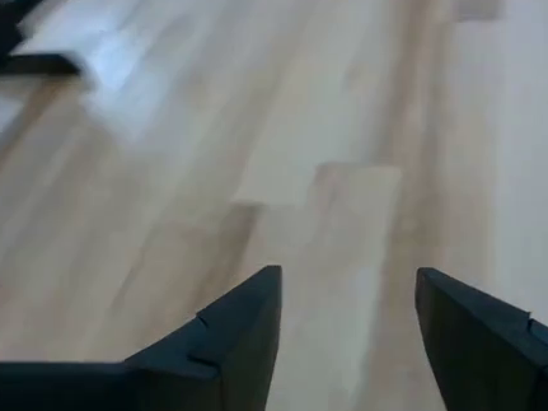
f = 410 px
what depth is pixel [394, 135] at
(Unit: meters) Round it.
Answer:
0.23 meters
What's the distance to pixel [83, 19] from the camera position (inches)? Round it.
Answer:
17 inches
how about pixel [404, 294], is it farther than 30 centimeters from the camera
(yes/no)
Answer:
No
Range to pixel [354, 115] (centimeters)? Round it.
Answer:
24 centimeters
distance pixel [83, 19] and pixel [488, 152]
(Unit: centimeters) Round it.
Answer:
40 centimeters
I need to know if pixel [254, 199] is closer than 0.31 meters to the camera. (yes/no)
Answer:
Yes
